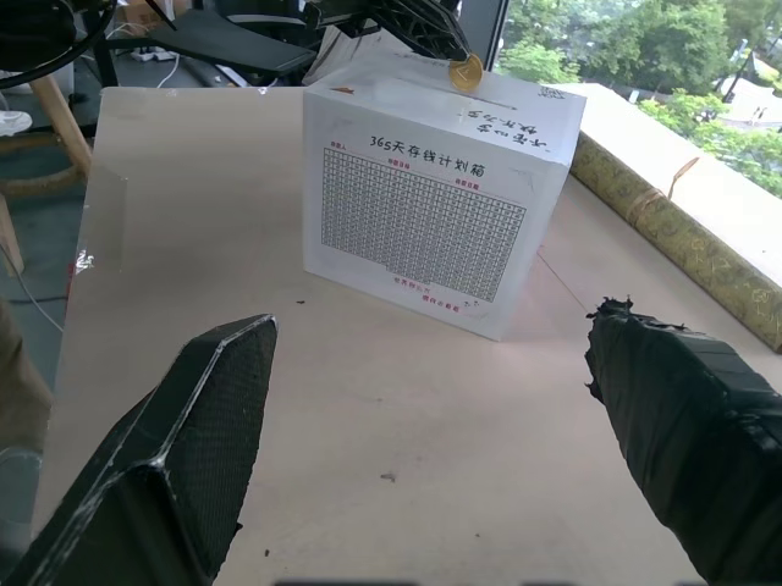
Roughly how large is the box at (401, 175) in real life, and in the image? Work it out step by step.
Actual size ≈ 16.0 cm
Endpoints: (305, 145), (548, 221)
Apparent size = √((548 - 305)² + (221 - 145)²) = 255 px
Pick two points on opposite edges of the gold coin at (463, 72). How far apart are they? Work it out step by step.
Actual size ≈ 2.2 cm
Endpoints: (450, 72), (482, 72)
Apparent size = 482 - 450 = 32 px
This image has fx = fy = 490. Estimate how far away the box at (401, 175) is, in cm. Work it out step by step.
Distance = focal length · actual size / apparent size = 490 · 16.0 / 255 = 30.7 cm
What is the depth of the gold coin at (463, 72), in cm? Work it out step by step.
Distance = focal length · actual size / apparent size = 490 · 2.2 / 32 = 33.7 cm
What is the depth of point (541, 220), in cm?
28.9
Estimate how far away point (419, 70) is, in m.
0.335
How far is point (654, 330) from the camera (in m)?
0.081
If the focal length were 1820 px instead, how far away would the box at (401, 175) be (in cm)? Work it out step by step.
Distance = focal length · actual size / apparent size = 1820 · 16.0 / 255 = 114.2 cm
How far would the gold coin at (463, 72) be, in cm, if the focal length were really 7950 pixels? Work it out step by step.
Distance = focal length · actual size / apparent size = 7950 · 2.2 / 32 = 546.6 cm
